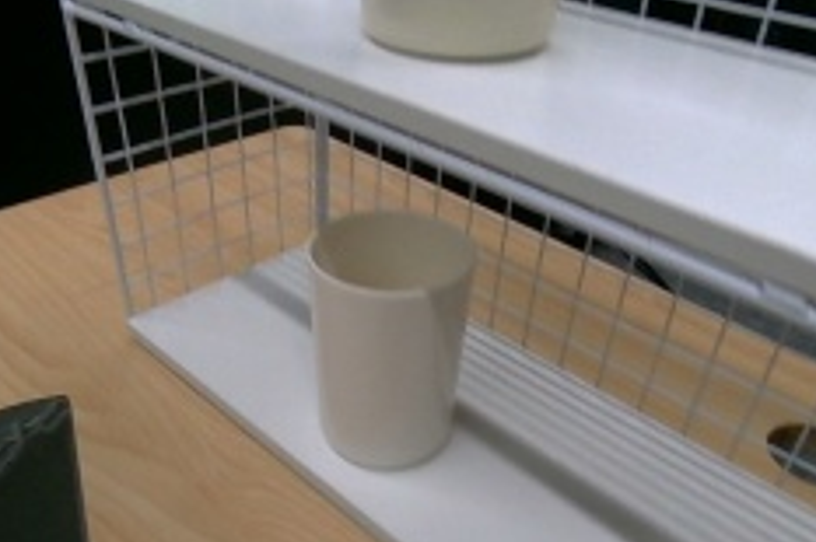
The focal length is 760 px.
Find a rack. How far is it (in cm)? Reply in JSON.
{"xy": [726, 197], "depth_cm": 18.5}
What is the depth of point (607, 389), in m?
0.428
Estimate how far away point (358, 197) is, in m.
0.611
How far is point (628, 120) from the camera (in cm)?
22.2
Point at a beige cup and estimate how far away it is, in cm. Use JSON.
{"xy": [390, 257], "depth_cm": 35.5}
